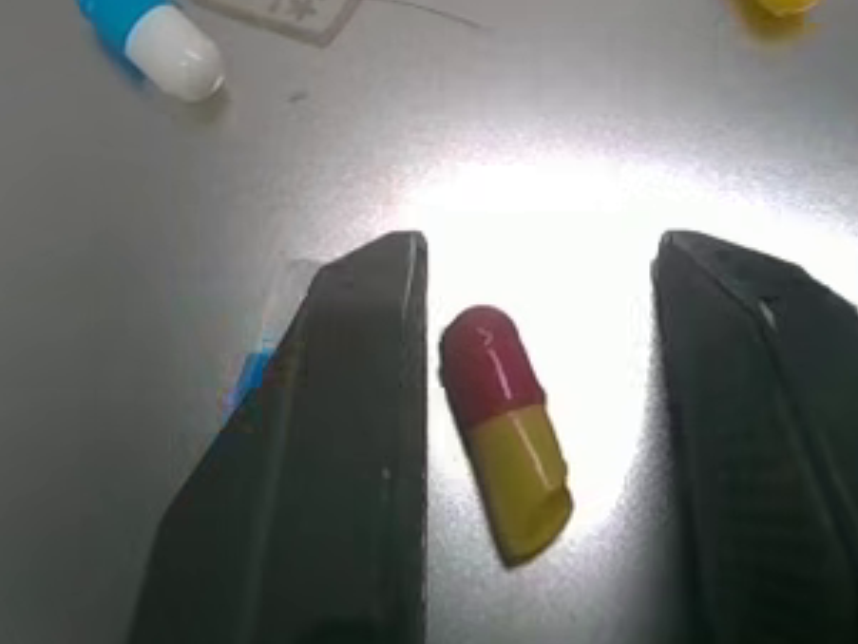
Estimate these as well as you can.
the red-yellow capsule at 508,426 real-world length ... 2cm
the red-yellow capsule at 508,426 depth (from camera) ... 9cm
